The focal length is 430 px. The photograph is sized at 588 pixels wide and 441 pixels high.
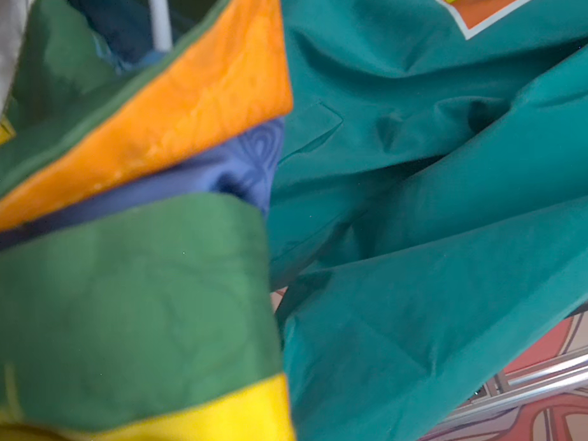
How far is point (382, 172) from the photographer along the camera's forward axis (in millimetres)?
249

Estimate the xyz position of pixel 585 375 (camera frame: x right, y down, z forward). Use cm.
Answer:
(43.6, 22.1, 74.9)

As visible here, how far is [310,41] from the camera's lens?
0.877 feet

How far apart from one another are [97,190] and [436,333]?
0.15 meters

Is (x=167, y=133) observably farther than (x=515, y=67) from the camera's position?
No

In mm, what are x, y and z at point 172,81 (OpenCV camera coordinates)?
(-20, -21, 68)

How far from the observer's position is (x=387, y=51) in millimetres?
263

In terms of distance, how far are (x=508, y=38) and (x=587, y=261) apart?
11.6 centimetres

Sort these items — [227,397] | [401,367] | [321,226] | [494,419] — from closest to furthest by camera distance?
[227,397]
[401,367]
[321,226]
[494,419]

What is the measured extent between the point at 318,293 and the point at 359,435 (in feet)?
0.19

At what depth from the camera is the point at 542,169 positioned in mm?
214

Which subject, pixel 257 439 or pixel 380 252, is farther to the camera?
pixel 380 252

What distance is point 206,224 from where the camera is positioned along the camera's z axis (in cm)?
7.0

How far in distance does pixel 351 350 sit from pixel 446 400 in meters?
0.04

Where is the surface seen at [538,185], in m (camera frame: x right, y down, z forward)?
(0.107, -0.015, 0.214)

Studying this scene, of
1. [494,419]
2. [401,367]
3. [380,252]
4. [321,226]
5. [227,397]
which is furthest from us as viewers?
[494,419]

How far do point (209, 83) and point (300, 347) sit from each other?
150mm

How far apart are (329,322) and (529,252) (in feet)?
0.28

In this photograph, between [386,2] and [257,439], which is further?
[386,2]

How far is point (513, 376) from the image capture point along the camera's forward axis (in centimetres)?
77.4

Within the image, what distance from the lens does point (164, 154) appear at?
0.233ft

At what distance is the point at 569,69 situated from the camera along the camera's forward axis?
0.22m

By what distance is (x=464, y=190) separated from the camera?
0.22 m
